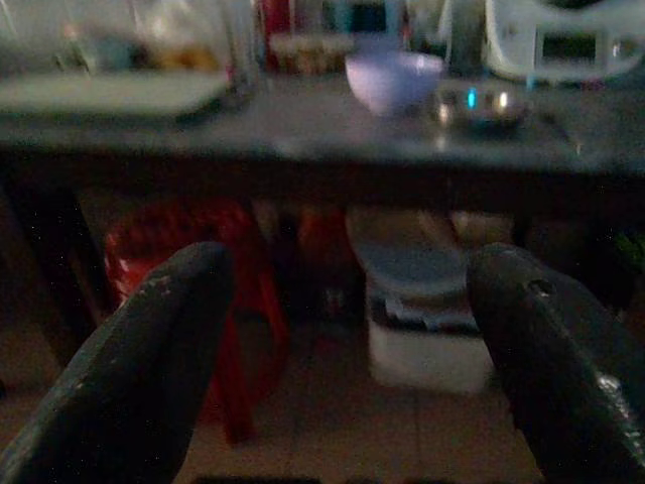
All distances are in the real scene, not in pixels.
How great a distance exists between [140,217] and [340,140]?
1.675ft

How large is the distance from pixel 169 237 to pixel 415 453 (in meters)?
0.689

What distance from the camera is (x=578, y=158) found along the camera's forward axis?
0.449 meters

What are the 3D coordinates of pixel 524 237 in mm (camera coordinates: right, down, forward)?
(487, -10, 995)

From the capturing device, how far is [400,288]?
91.3 centimetres

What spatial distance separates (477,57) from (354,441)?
0.906 meters

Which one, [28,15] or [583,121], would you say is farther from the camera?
[28,15]

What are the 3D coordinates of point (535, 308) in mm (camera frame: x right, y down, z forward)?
(37, 11, 71)

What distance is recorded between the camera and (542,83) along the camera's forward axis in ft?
2.496

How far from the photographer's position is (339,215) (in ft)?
3.504

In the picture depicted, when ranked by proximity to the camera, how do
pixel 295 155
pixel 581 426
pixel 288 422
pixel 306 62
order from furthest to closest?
pixel 288 422, pixel 306 62, pixel 295 155, pixel 581 426

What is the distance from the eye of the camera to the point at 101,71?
0.744 meters

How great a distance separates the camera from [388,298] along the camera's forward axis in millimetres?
931

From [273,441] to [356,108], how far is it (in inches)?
28.68

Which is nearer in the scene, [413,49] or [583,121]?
[583,121]

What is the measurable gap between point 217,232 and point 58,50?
0.467 metres

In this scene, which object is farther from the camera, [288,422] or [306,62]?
[288,422]

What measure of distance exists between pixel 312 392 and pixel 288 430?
4.46 inches

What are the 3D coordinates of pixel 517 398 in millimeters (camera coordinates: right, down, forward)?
(37, 30, 78)

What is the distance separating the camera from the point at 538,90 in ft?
2.463

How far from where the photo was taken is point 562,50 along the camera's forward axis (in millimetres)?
739

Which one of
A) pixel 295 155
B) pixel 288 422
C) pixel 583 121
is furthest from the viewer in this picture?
pixel 288 422

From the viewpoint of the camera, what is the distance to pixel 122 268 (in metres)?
0.728
